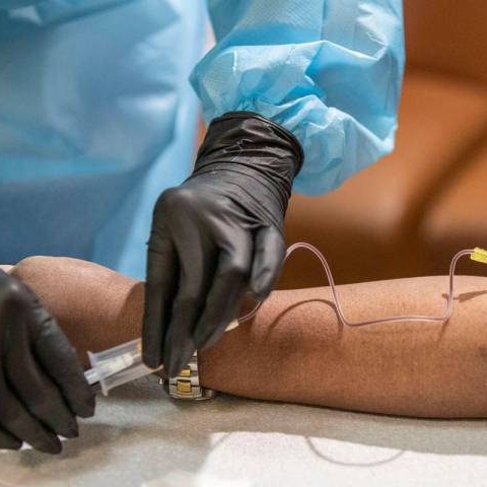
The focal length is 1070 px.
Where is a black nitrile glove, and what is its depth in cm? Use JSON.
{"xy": [218, 235], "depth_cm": 67.6}
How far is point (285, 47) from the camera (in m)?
0.80
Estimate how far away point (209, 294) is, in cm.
66.5
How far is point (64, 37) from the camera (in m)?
0.87
